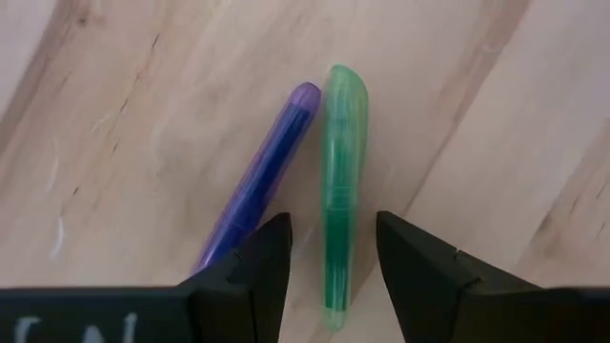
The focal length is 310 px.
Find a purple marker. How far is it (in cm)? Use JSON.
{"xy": [244, 210], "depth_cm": 9.9}
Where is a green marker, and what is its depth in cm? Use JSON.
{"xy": [346, 94], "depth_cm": 9.7}
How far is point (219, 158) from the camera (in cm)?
10.4
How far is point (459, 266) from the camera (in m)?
0.067
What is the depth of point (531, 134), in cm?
10.7
